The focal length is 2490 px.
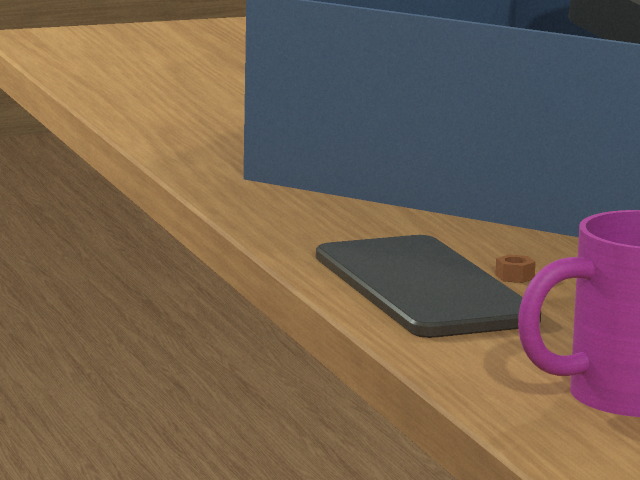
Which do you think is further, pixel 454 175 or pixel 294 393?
pixel 294 393

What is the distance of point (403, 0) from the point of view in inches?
68.29

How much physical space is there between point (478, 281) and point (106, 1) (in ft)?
11.592

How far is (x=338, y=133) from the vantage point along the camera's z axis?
1.544 metres

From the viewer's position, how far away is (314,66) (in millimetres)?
1541

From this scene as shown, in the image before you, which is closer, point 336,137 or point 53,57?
point 336,137

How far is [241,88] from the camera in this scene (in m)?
1.831

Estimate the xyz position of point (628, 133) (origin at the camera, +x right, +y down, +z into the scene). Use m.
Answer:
(0.179, -0.062, 1.447)

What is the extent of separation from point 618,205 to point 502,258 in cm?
10.1

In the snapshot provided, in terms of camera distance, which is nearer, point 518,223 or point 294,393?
point 518,223

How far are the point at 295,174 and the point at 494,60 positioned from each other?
0.530 feet

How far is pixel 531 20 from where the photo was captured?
190.0cm

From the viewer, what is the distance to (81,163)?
461.9 cm

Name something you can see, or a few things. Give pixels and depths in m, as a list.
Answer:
- mug (596, 315): 1.187 m
- phone (423, 285): 1.353 m

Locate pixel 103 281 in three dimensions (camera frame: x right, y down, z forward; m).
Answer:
(-0.341, 0.065, 3.929)

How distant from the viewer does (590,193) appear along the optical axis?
4.818 feet

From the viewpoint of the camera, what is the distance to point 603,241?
1175mm

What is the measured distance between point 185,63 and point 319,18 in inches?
15.36
